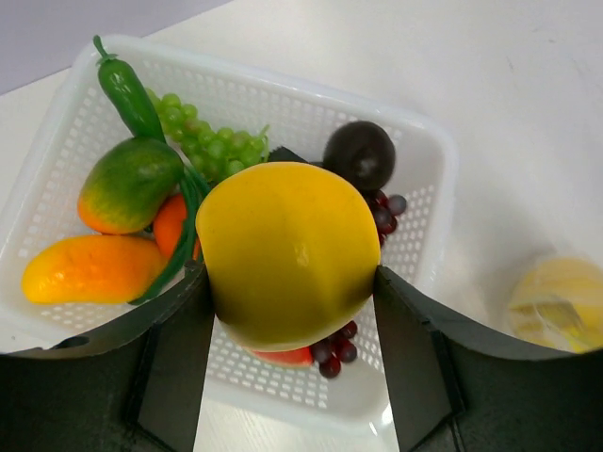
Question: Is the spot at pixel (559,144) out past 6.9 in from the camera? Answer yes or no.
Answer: yes

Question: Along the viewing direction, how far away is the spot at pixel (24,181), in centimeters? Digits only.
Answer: 30.3

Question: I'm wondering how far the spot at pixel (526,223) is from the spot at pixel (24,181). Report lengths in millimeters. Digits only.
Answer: 487

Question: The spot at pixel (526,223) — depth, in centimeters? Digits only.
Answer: 39.8

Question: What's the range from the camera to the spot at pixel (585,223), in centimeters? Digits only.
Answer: 39.7

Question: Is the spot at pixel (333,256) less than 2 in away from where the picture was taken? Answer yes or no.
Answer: no

